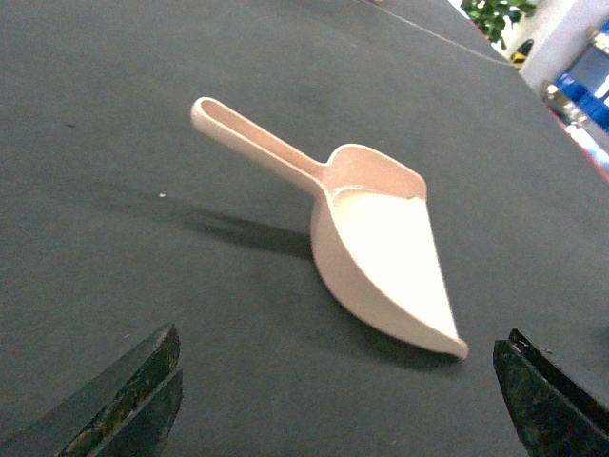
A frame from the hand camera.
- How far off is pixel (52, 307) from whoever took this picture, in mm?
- Estimated at 244 millimetres.
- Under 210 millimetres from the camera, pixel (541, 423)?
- yes
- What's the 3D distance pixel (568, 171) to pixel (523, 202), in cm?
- Roughly 29.4 centimetres in a straight line.
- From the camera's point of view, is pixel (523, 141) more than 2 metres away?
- no
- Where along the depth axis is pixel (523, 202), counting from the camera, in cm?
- Roughly 61.8 centimetres.
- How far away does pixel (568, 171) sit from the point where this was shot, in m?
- 0.813 metres from the camera.
